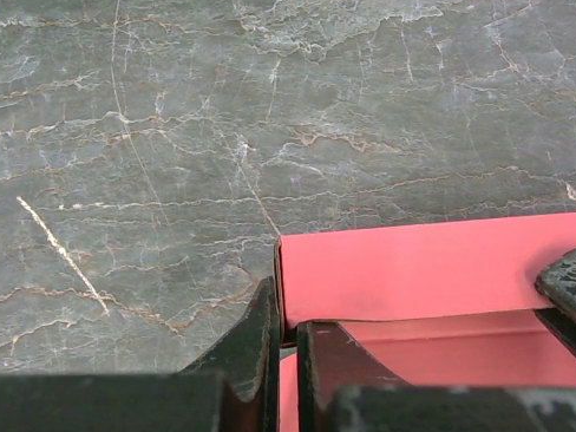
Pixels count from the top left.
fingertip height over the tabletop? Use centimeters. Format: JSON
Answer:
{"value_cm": 3.9}
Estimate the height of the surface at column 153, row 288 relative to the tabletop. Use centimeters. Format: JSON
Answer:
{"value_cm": 0.0}
